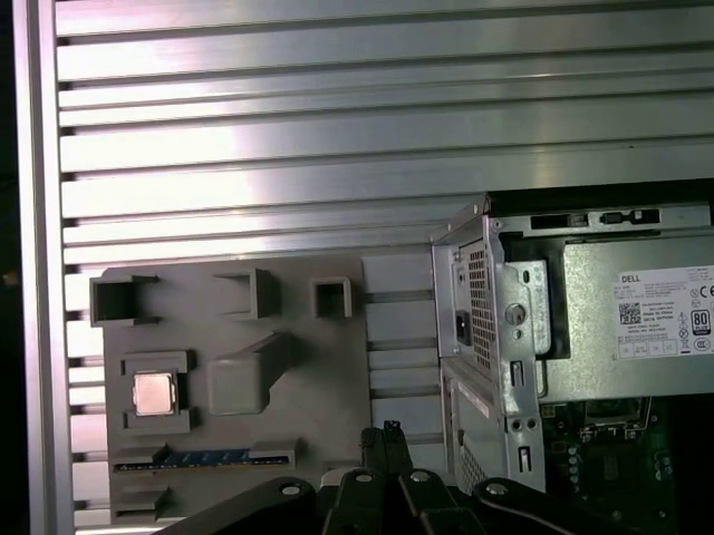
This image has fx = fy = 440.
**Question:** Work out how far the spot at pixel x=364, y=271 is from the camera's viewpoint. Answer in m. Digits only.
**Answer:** 0.371

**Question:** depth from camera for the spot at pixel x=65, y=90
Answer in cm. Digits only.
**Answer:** 38.1

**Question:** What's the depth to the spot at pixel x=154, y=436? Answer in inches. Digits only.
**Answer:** 14.2

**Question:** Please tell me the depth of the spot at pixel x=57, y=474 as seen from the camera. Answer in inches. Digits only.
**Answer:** 14.5

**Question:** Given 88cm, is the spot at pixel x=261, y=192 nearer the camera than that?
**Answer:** Yes.

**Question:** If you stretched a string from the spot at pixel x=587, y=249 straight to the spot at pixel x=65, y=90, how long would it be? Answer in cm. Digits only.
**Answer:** 43.0

